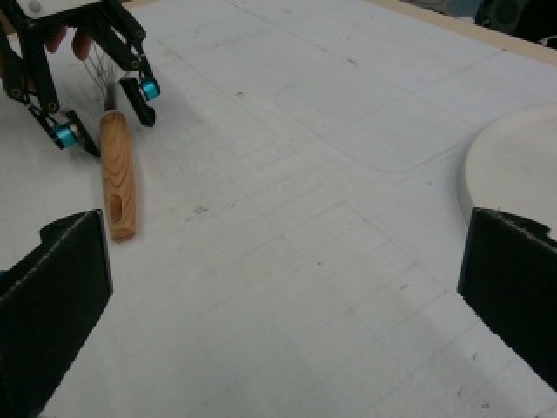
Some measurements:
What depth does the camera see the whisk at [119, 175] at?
242mm.
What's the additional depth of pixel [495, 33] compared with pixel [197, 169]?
134mm.
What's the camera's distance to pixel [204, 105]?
329mm.
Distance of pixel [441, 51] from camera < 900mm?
Yes.
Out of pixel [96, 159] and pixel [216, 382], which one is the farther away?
Pixel [96, 159].
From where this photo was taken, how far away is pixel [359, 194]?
248mm.
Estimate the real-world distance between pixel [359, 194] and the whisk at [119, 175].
157mm.
